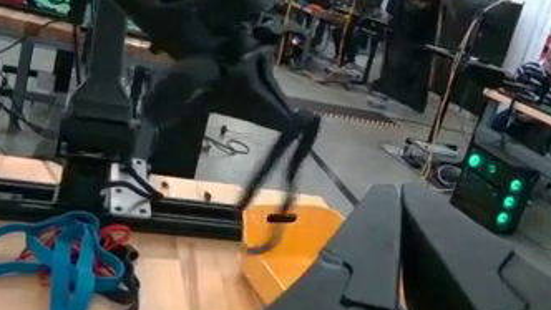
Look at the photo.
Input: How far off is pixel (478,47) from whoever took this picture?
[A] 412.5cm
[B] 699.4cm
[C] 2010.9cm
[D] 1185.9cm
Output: [A] 412.5cm
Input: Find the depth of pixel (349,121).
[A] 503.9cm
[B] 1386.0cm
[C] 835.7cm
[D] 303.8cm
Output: [A] 503.9cm
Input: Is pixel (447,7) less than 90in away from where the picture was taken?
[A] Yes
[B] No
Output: [B] No
